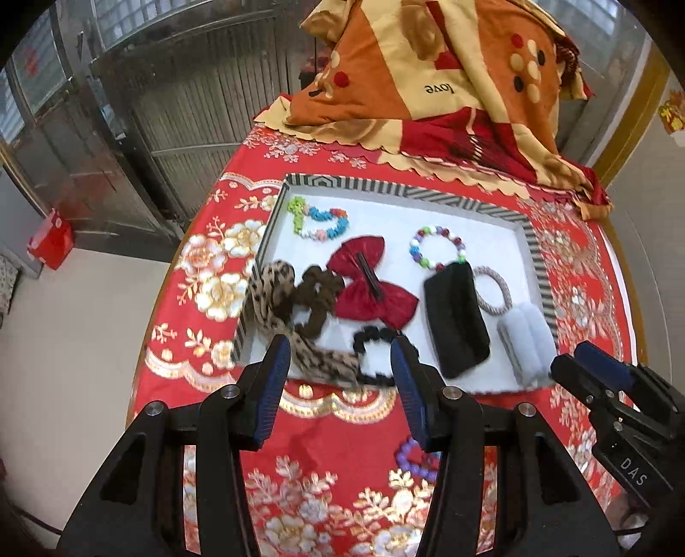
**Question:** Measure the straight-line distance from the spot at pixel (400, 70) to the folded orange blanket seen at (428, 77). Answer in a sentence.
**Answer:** Taking depth into account, the spot at pixel (400, 70) and the folded orange blanket seen at (428, 77) are 5.5 cm apart.

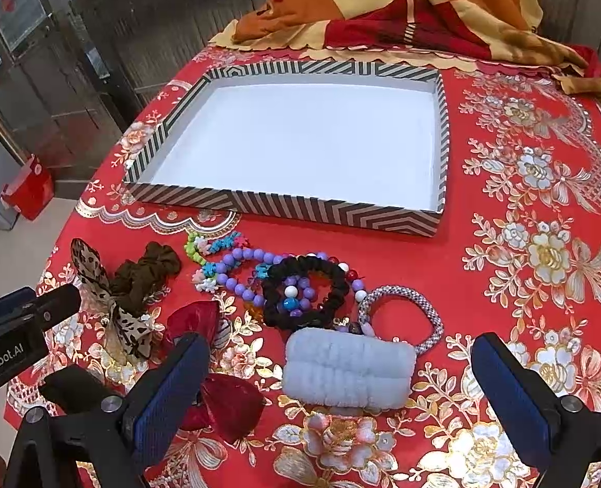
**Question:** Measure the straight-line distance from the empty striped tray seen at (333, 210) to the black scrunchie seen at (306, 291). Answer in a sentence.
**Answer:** Taking depth into account, the empty striped tray seen at (333, 210) and the black scrunchie seen at (306, 291) are 6.8 cm apart.

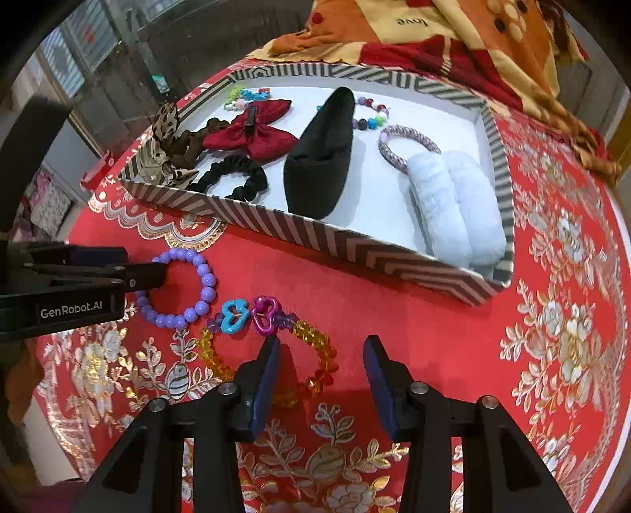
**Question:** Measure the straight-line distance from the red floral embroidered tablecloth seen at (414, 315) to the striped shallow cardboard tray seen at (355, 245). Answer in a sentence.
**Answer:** Taking depth into account, the red floral embroidered tablecloth seen at (414, 315) and the striped shallow cardboard tray seen at (355, 245) are 5.4 cm apart.

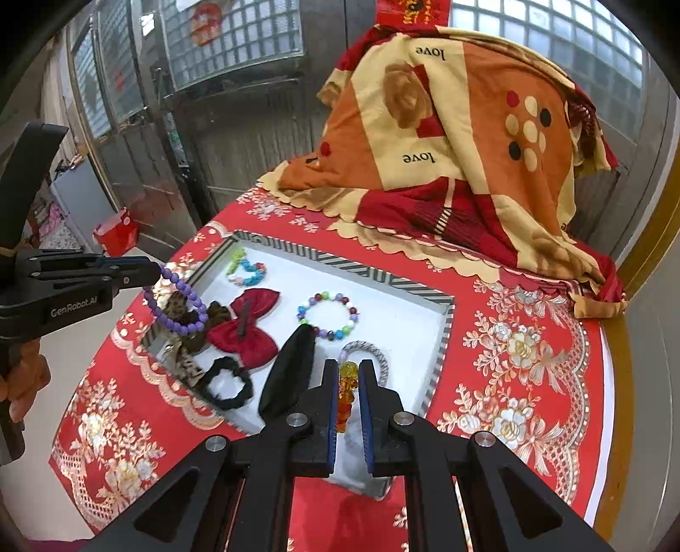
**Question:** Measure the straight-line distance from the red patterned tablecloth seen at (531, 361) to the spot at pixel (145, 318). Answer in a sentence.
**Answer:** Taking depth into account, the red patterned tablecloth seen at (531, 361) and the spot at pixel (145, 318) are 55.3 cm apart.

